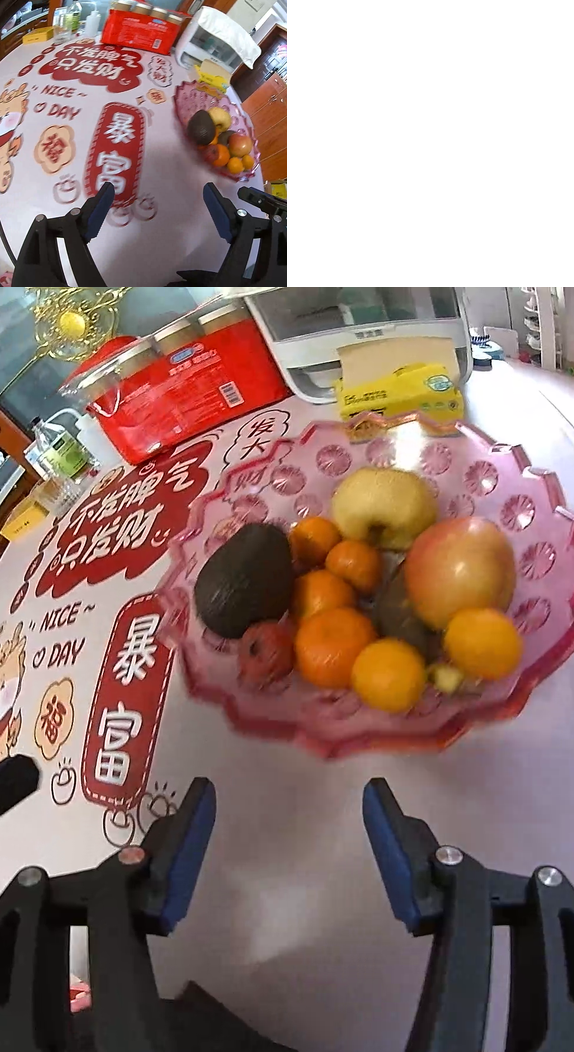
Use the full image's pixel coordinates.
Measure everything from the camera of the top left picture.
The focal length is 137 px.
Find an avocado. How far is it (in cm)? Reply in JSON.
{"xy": [200, 129], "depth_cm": 22.9}
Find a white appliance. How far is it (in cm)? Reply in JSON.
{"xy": [213, 46], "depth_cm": 37.8}
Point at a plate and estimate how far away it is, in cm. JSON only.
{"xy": [184, 97], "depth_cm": 30.4}
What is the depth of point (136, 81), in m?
0.338
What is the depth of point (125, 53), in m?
0.394
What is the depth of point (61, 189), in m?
0.171
